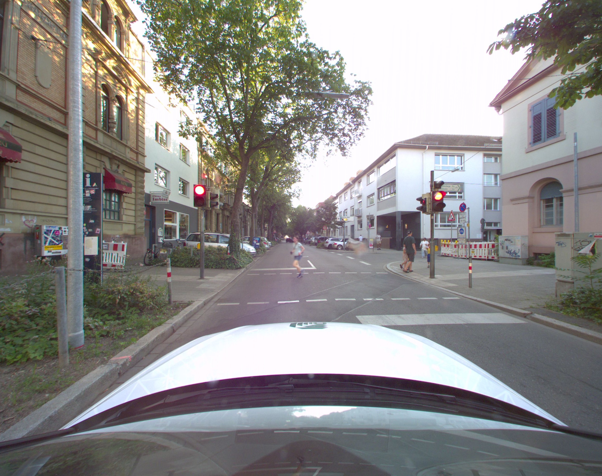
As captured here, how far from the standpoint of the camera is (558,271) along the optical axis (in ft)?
16.9

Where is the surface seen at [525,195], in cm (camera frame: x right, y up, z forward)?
(1065, 194, 1087)

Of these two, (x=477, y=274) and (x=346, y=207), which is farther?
(x=346, y=207)

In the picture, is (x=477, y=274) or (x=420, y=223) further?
(x=420, y=223)

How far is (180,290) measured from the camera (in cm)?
601

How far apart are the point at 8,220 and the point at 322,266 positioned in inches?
425

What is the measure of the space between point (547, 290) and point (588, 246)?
5.73 feet

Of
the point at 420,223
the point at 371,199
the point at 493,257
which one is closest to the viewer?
the point at 493,257

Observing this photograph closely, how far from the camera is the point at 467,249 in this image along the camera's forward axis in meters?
14.3

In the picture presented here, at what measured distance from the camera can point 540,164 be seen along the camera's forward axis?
1028cm

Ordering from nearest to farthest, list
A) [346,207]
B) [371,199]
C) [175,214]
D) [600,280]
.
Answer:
[600,280]
[175,214]
[371,199]
[346,207]

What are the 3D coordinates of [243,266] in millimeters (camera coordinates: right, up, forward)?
(-2899, -1386, 10531)

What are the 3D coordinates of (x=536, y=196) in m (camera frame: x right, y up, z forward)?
(11.03, 1.87, 10.73)

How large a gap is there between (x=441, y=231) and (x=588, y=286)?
21.3m

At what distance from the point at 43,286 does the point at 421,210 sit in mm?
10216

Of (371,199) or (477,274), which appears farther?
(371,199)

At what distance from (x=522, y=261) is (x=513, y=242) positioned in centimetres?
94

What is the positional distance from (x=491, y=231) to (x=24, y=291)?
3215 cm

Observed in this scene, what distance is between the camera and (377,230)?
1121 inches

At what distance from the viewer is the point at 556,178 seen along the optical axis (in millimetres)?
9811

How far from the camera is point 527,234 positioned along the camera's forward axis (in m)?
10.7

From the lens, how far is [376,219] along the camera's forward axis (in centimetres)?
2851

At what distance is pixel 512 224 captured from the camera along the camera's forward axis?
11.6 metres
